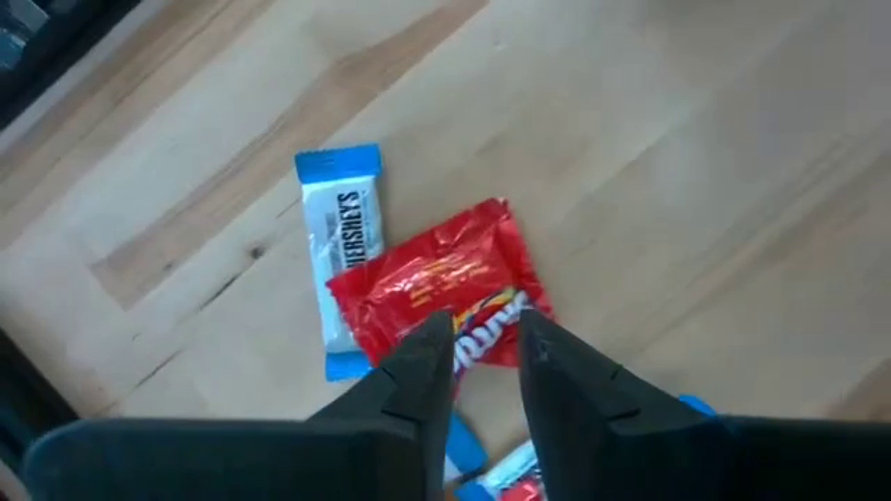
> how far left or right do the fingers have to go to be in line with the blue-and-white bar near (340, 228)
Roughly is fine.
left 55 millimeters
> Give the along-axis distance from the fingertip plane to the blue-and-white bar near (340, 228). Roughly is fine.
about 80 millimeters
> can u tell if the red packet near (443, 295) is left or right of gripper
left
> What's the along-axis gap between the gripper tips and the red packet near (443, 295)? Roughly is fine.
about 69 millimeters
> What vertical jog, in the gripper frame, puts the fingertips in line with the blue-and-white bar near (340, 228)? Roughly is fine.
up 2 millimeters
